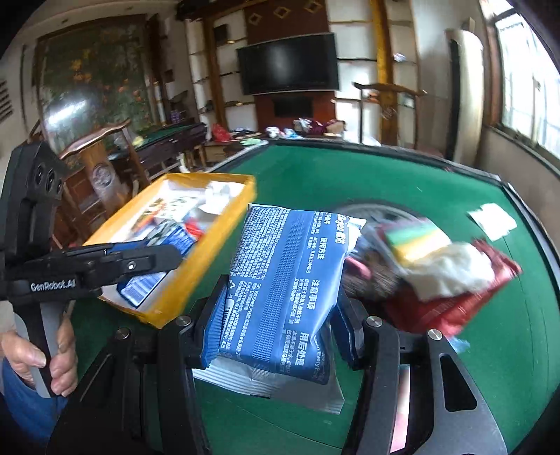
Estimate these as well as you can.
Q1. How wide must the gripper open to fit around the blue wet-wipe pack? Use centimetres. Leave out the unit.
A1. 5

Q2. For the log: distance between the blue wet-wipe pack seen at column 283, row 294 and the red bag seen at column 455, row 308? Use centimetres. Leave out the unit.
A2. 16

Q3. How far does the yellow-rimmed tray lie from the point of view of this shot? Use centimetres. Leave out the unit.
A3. 29

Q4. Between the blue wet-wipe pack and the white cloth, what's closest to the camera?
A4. blue wet-wipe pack

